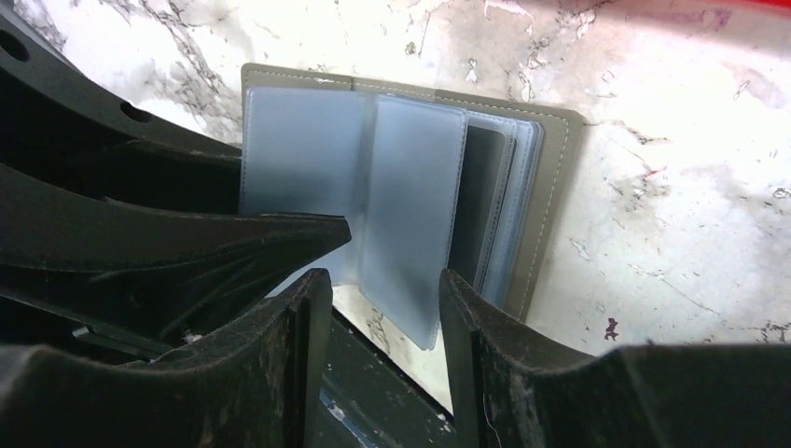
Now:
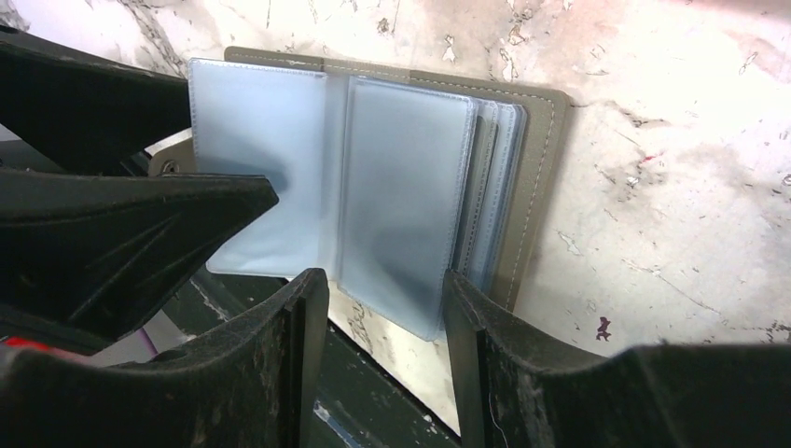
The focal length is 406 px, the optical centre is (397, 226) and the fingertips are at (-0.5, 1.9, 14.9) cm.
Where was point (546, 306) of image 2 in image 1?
[558, 307]
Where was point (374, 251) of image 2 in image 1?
[390, 256]
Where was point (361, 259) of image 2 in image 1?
[378, 263]
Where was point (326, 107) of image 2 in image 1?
[359, 126]
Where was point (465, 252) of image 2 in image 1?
[484, 256]
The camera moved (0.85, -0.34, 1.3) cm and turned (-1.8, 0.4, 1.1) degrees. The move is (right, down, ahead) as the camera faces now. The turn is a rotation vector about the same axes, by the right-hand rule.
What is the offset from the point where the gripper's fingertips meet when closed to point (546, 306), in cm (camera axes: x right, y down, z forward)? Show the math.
Same point in image 1: (558, 307)
Lens distortion: small
Without the rotation = (558, 307) rotated by (1.8, -0.4, -1.1) degrees = (555, 291)
Shift in y = 291 - 306 = -15 px
Pixels from centre = 291 - 226 = 65 px
Depth = (focal length × move down - pixels from centre × move ahead) / shift = (406 × (-0.34) - 65 × 1.3) / (-15) = (-138.04 - 84.5) / (-15) = -222.54 / (-15) = 14.8 cm
Right of the camera = (x - centre x) × depth / focal length = (546 - 397) × 14.8 / 406 = 5.4 cm
Down from the camera = (y - centre y) × depth / focal length = (306 - 226) × 14.8 / 406 = 2.9 cm
Offset = (right, down, depth) - fingertips = (5.4, 2.9, 14.8) - (-0.5, 1.9, 14.9) = (5.9, 1.0, -0.1) cm
Between the fingers? no
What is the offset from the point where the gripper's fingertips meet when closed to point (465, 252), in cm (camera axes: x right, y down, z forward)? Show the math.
Same point in image 1: (484, 256)
Lens distortion: small
Without the rotation = (484, 256) rotated by (1.8, -0.4, -1.1) degrees = (481, 242)
Shift in x = 481 - 465 = 16 px
Pixels from centre = 481 - 397 = 84 px
Depth = (focal length × move right - pixels from centre × move ahead) / shift = (406 × 0.85 - 84 × 1.3) / 16 = (345.1 - 109.2) / 16 = 235.9 / 16 = 14.7 cm
Right of the camera = (x - centre x) × depth / focal length = (465 - 397) × 14.7 / 406 = 2.5 cm
Down from the camera = (y - centre y) × depth / focal length = (252 - 226) × 14.7 / 406 = 0.9 cm
Offset = (right, down, depth) - fingertips = (2.5, 0.9, 14.7) - (-0.5, 1.9, 14.9) = (3.0, -1.0, -0.2) cm
Between the fingers? maybe
